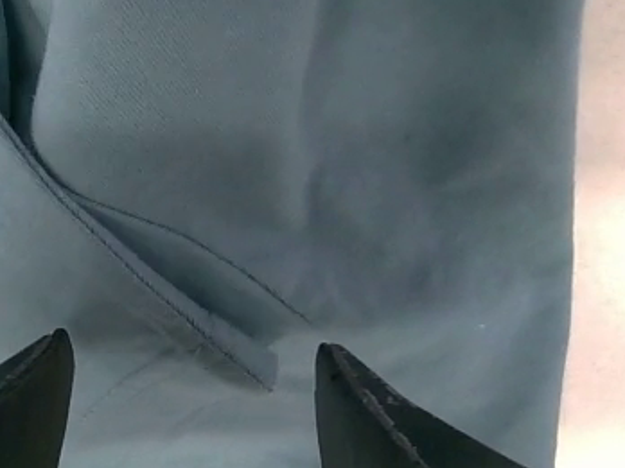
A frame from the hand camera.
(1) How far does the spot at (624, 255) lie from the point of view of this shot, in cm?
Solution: 20.5
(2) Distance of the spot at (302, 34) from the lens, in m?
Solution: 0.134
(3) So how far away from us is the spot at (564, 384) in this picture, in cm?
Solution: 22.7
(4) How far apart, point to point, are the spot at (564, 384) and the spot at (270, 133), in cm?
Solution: 14.0
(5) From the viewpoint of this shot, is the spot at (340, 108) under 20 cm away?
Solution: Yes
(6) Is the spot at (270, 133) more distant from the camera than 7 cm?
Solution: Yes
